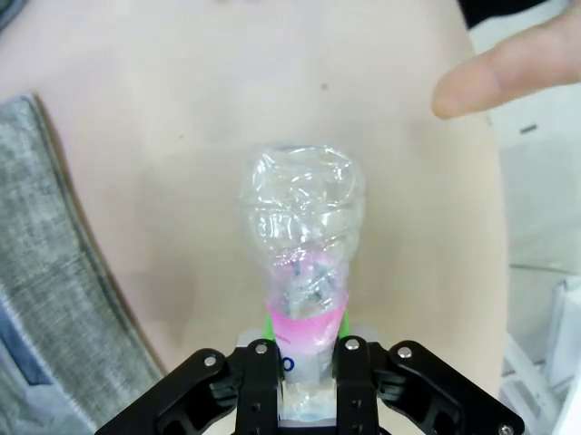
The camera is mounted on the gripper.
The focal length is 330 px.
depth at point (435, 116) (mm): 171
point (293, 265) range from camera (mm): 110
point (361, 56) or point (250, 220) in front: point (250, 220)
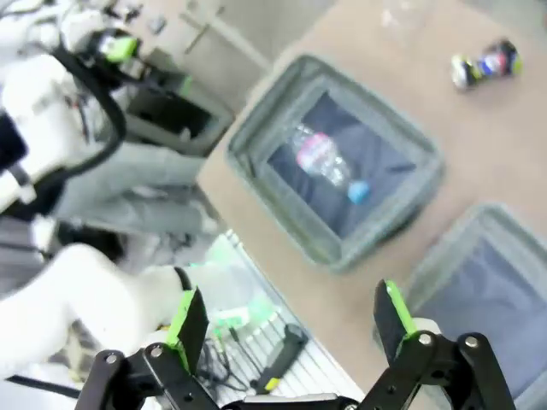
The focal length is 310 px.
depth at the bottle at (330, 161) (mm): 440
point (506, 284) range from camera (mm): 315
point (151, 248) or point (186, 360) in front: point (186, 360)
